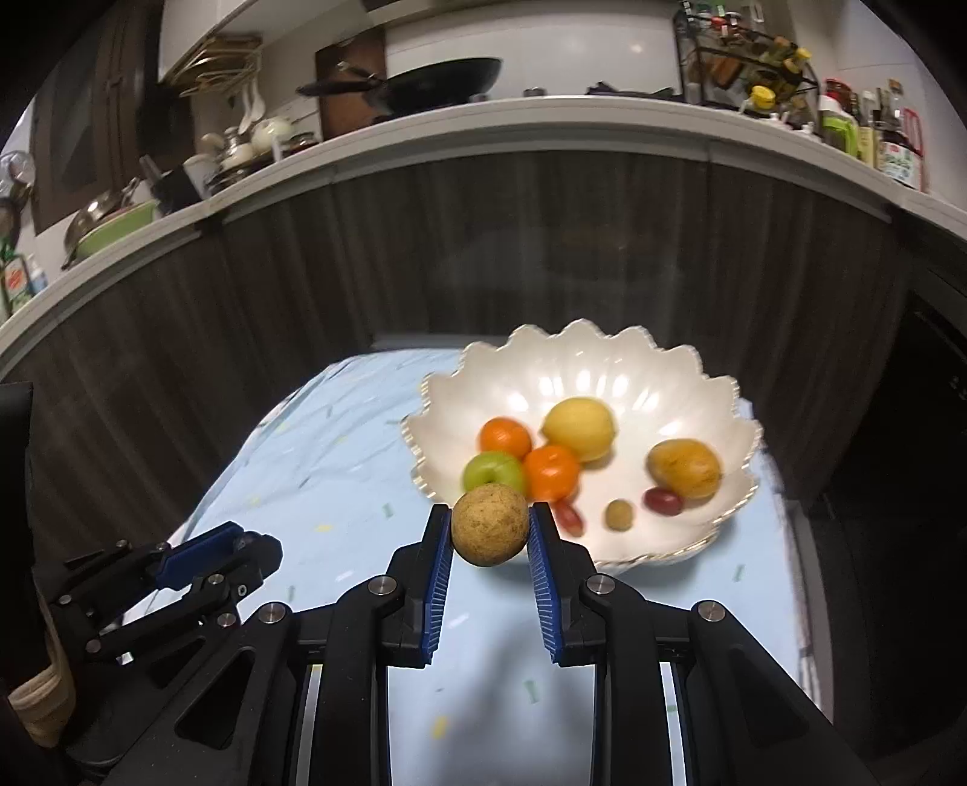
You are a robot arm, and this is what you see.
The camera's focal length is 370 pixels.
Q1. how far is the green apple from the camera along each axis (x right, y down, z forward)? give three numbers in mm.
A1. (3, 34, 263)

